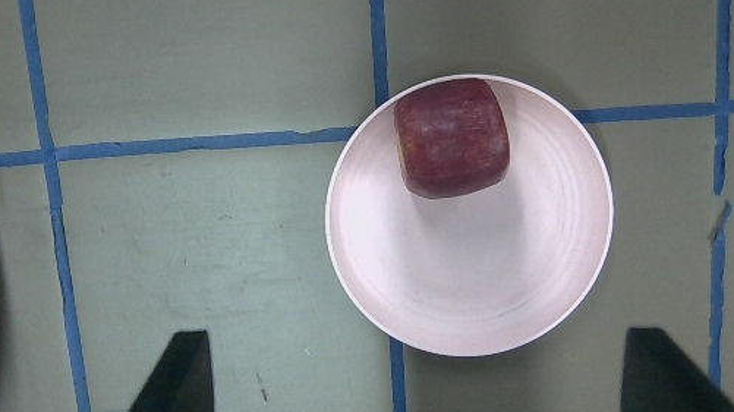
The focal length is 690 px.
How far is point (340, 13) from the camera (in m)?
0.471
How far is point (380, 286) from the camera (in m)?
0.492
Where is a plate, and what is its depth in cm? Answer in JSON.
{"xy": [473, 274], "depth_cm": 49.8}
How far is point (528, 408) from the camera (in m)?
0.521
